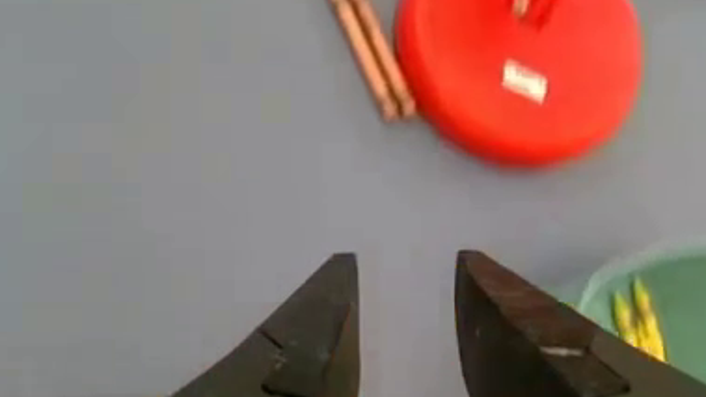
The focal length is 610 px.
### is the point at (589, 265) more distant from the lens than the point at (17, 230)
(Y/N)
Y.

### Depth reading at the point at (218, 82)? Give it in centimeters.
31

### Guess how far the point at (146, 153) is from the lens. Give it in centimeters.
30

### Give the depth of the point at (224, 263) relative to the camera. Give it in centimeters.
30

### Determine whether the point at (185, 207) is positioned at a distance of less than 44 cm from the camera. (Y/N)
Y.

### How far from the camera would you say the point at (136, 267) is? Give it in centimeters.
29

### What distance is there between the point at (146, 153) and the point at (17, 230)? Give it in centimeters.
7

